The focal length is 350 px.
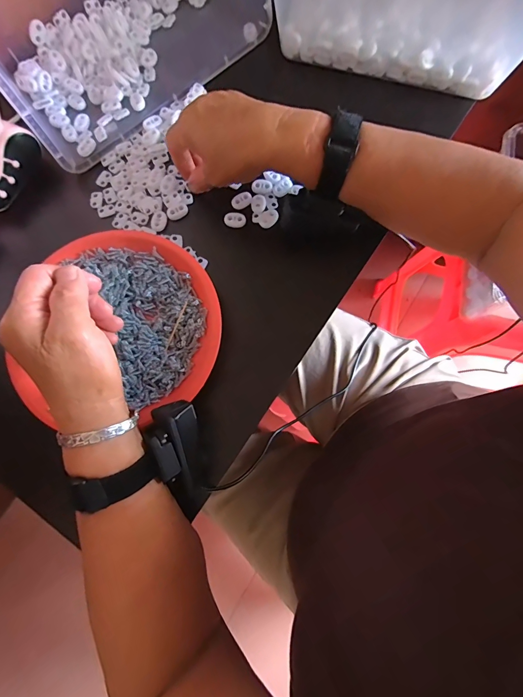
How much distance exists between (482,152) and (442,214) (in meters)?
0.050

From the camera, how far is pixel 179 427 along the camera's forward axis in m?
0.269

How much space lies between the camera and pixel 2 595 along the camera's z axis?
1059 millimetres

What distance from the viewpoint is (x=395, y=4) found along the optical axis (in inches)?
15.37

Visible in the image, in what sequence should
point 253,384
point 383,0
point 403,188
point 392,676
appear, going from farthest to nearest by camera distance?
point 383,0, point 253,384, point 403,188, point 392,676

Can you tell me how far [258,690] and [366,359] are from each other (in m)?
0.353

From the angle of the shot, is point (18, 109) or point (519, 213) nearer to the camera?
point (519, 213)

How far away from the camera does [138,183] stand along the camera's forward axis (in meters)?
0.380

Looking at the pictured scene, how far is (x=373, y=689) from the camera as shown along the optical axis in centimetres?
19.4

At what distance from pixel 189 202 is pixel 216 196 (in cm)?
3.0

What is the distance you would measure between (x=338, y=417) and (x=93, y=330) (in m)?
0.352

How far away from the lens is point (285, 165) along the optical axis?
29.4 centimetres

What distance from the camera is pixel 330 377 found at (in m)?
0.469

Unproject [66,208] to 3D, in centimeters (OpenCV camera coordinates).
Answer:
(-24.4, -17.4, 43.5)

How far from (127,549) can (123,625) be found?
4.9 centimetres

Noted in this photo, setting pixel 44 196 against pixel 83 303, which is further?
pixel 44 196

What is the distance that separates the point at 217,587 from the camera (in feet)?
2.849

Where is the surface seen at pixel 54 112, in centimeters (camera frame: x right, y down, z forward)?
(-23.3, -26.6, 39.3)

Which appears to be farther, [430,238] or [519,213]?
[430,238]

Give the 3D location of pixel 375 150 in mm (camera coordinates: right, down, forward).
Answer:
(92, -158, 279)

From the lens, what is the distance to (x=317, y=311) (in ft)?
1.153

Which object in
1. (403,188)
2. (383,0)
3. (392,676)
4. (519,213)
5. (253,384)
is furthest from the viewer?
(383,0)

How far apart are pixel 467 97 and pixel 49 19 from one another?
47.7cm
